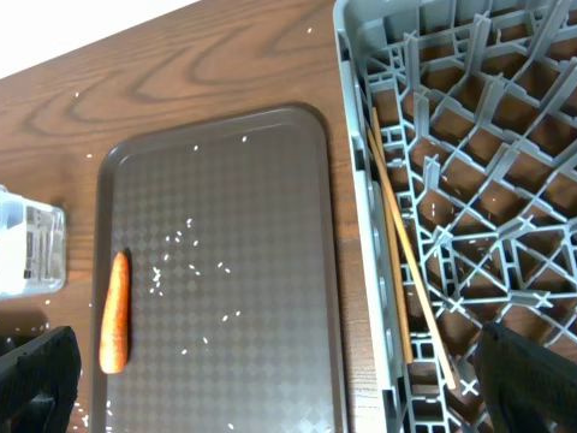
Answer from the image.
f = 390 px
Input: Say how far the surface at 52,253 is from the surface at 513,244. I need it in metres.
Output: 0.516 metres.
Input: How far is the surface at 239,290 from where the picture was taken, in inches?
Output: 16.6 inches.
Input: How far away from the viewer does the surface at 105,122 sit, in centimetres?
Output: 52.9 centimetres.
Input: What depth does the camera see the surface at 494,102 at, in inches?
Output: 12.9 inches.
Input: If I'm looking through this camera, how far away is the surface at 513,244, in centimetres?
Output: 33.6 centimetres.
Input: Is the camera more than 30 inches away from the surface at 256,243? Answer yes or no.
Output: No.
